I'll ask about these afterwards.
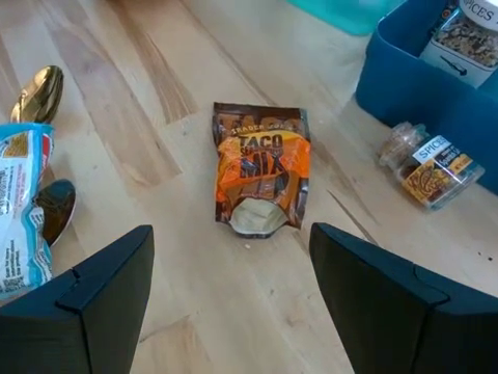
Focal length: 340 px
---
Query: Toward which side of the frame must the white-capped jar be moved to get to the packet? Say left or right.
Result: left
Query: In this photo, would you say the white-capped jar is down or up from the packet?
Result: up
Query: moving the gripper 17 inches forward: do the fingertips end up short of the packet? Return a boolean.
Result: false
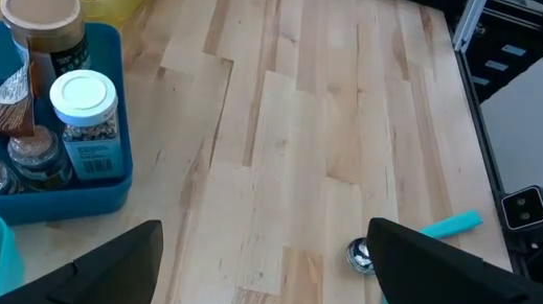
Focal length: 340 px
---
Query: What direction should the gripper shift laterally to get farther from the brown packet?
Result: right
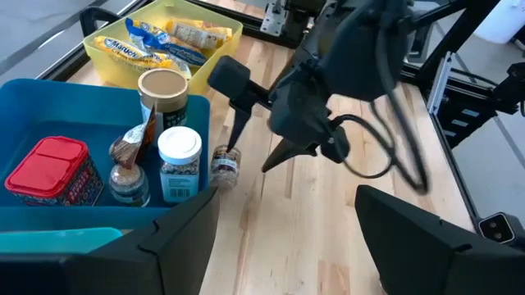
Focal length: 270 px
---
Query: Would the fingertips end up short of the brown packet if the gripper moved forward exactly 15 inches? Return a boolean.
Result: false
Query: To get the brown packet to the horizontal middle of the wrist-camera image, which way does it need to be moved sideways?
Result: right
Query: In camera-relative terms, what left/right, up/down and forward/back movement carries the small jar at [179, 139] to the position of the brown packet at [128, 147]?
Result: left by 2.6 inches, down by 0.3 inches, forward by 0.9 inches
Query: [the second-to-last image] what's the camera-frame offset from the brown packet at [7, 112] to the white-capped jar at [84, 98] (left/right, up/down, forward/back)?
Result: right by 2.9 inches, up by 0.2 inches, back by 1.1 inches
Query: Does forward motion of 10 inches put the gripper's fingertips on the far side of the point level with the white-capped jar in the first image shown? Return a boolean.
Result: true
